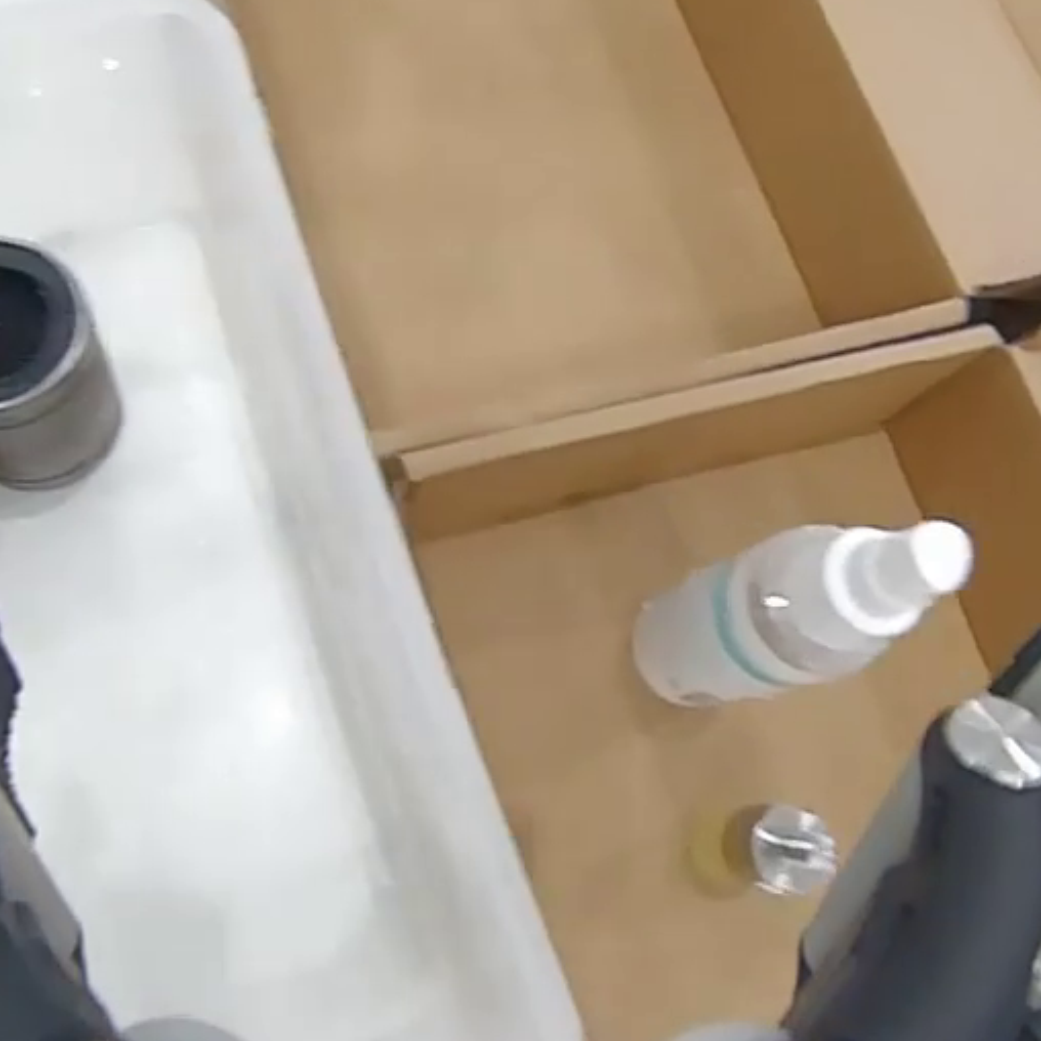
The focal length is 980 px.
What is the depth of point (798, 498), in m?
0.358
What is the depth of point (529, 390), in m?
0.351
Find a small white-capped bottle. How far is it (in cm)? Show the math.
Location: (802, 607)
Edges: (785, 531), (822, 680)
Apparent size = √((822 - 785)² + (680 - 531)²) = 154 px
Actual size ≈ 3.9 cm
Distance from the camera = focal length × actual size / apparent size = 980 × 3.9 / 154 = 24.8 cm
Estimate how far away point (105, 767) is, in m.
0.289
